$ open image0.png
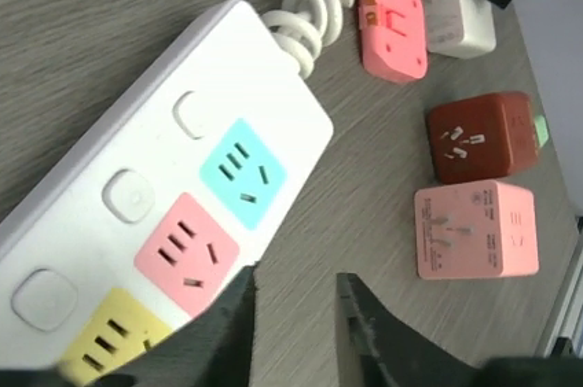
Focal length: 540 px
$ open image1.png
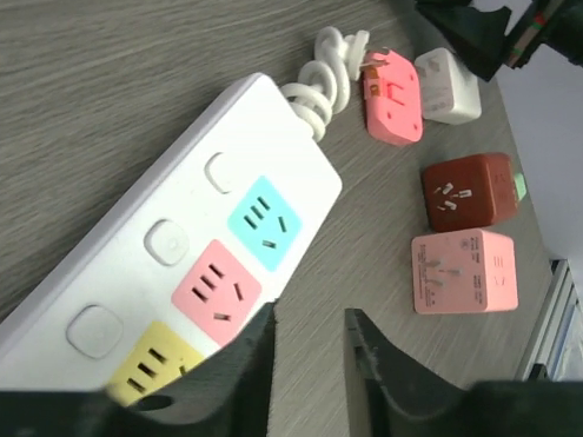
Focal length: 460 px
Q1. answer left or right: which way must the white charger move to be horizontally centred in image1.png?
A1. left

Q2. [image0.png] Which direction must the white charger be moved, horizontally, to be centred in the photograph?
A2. left

